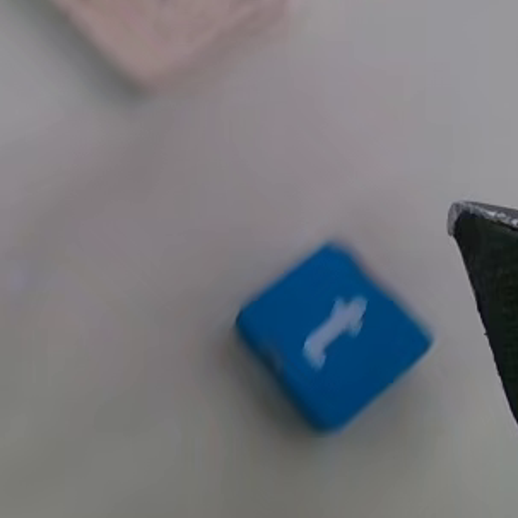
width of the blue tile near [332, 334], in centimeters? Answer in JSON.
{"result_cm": 2.7}
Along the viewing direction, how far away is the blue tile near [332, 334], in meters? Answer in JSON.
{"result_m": 0.130}
